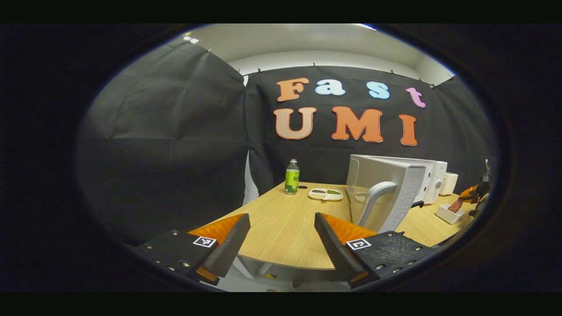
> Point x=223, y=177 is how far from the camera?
99.3 cm
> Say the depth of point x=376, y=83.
86.3 cm
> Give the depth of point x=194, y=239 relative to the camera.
6.9 cm
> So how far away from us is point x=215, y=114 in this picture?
90.1 cm
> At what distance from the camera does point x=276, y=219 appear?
46.1 cm
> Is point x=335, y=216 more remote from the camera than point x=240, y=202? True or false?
False
